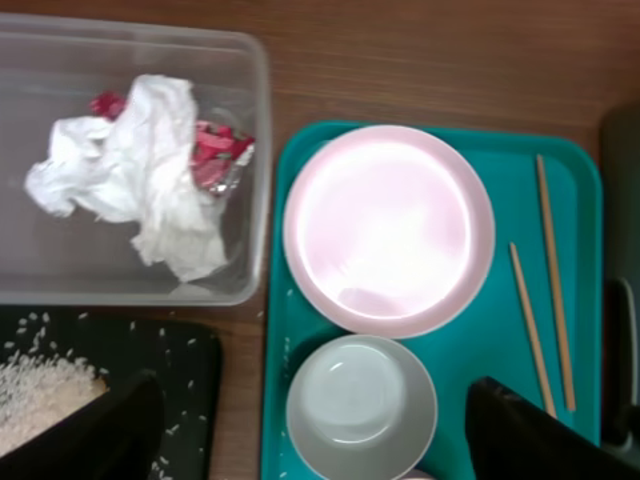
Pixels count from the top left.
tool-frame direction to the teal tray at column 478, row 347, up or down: Down
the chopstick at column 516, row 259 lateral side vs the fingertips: Right
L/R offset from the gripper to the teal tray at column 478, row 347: 14.8 cm to the right
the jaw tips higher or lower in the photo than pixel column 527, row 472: Higher
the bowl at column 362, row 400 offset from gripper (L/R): 4.0 cm to the right
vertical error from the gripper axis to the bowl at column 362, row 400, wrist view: 21.9 cm down
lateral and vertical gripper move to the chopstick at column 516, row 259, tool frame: 18.7 cm to the right; 12.1 cm down
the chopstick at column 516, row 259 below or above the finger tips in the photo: Above
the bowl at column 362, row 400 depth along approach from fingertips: 20.8 cm
